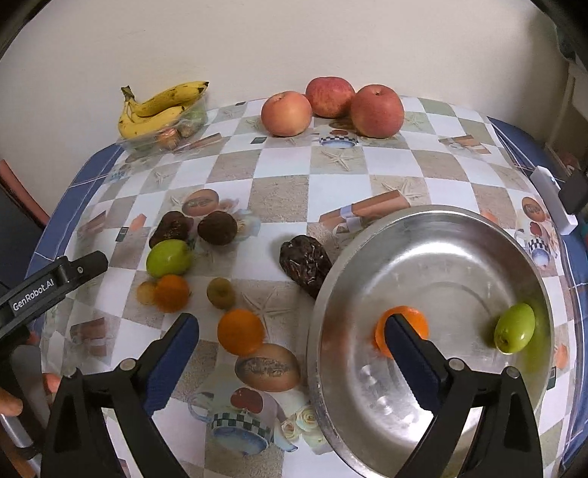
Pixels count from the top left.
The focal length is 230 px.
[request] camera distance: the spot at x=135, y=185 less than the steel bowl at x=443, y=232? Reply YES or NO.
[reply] NO
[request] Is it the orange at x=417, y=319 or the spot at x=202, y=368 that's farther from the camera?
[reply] spot at x=202, y=368
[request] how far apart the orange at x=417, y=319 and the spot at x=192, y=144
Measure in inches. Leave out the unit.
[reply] 16.0
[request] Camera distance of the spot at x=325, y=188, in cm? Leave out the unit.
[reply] 24.4
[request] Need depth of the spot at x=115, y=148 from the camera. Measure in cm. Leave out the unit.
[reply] 46.6
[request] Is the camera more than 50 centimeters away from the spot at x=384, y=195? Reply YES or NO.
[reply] NO
